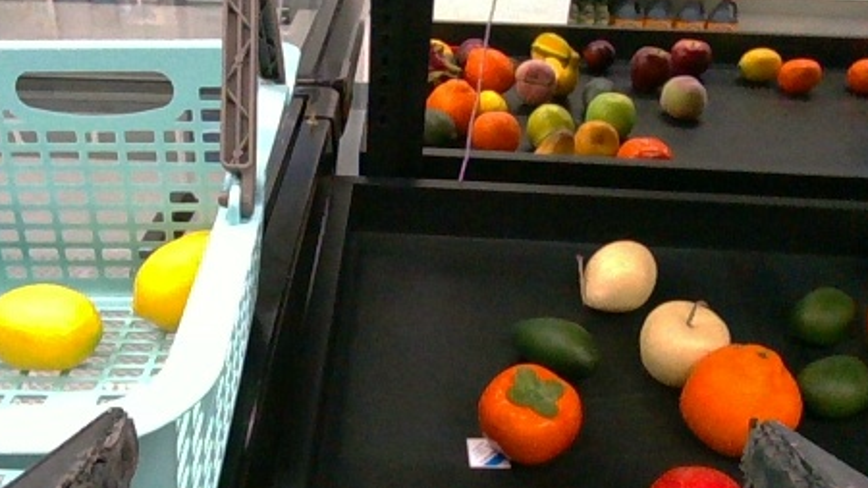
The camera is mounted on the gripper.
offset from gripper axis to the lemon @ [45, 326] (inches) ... 8.4 left, 7.8 down
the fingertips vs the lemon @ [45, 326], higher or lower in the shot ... lower
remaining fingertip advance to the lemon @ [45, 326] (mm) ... 326
